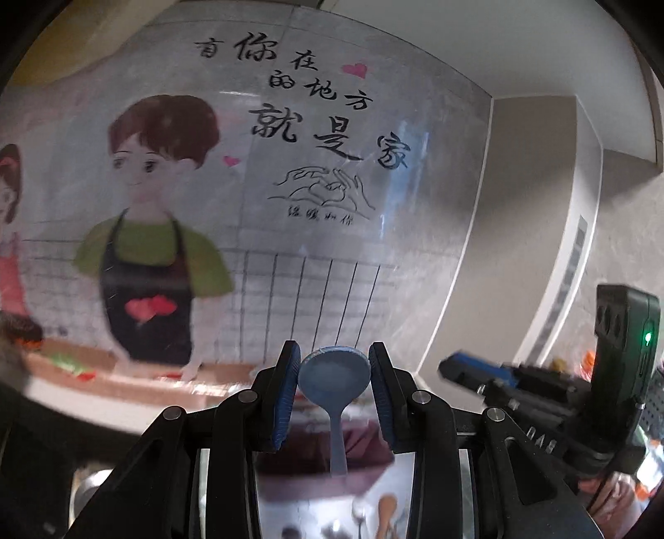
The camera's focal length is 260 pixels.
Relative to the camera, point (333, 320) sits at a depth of 0.417 metres.
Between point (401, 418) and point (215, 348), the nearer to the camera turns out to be point (401, 418).
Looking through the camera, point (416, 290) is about 0.451 metres away.
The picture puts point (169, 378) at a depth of 0.361 metres.
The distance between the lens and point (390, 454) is 0.289 metres.
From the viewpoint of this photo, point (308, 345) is 0.423 metres away.
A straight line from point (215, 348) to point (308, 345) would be 0.157 metres long.
